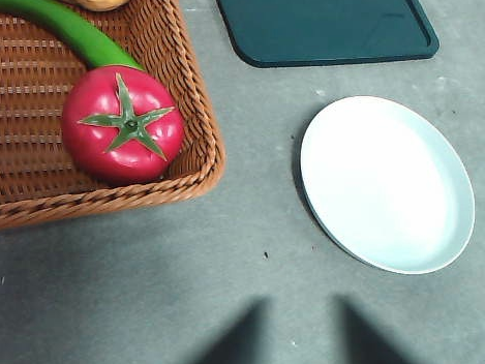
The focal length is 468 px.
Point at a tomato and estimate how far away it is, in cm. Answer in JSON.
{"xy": [122, 125], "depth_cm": 29.9}
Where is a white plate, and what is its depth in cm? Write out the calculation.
Position in the image: (388, 182)
Endpoints: (315, 115), (457, 257)
Size in the image = sqrt((457 - 315)**2 + (257 - 115)**2) = 201 px
Physical size ~ 18.8 cm
Distance from the camera = focal length * physical size / size in the image = 468 * 18.8 / 201 = 43.8 cm
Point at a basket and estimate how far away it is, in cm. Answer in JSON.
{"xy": [186, 70], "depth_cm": 35.3}
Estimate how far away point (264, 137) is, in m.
0.432
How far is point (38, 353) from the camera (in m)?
0.295
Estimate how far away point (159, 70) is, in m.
0.375
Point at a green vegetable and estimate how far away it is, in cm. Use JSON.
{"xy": [62, 24], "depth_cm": 35.9}
